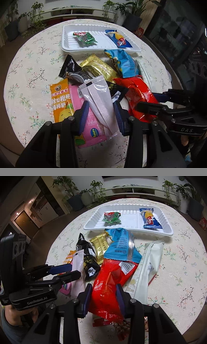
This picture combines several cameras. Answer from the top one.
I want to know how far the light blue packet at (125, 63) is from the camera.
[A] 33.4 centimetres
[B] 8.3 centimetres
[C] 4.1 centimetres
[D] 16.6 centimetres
[D] 16.6 centimetres
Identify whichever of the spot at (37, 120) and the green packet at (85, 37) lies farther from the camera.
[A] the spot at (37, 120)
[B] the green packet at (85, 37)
[B] the green packet at (85, 37)
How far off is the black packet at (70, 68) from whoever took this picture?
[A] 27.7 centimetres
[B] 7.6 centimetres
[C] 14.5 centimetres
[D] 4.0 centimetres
[C] 14.5 centimetres
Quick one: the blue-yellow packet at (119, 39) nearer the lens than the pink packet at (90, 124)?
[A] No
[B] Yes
[A] No
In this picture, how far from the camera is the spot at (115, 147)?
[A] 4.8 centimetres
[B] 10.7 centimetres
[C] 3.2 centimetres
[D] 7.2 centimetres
[B] 10.7 centimetres
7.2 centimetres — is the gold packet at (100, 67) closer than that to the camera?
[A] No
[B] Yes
[A] No
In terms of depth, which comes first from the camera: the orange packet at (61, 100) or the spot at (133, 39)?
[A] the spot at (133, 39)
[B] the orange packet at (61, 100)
[B] the orange packet at (61, 100)
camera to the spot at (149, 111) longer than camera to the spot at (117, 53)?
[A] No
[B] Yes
[A] No
